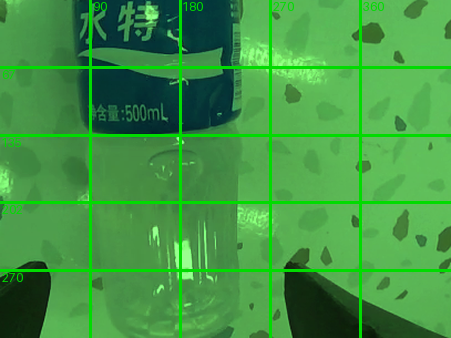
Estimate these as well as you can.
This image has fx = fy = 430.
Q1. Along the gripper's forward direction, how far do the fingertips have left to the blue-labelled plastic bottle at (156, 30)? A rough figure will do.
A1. 56 mm along the approach axis.

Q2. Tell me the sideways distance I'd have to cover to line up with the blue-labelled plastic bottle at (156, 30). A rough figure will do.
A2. Probably 2 mm left.

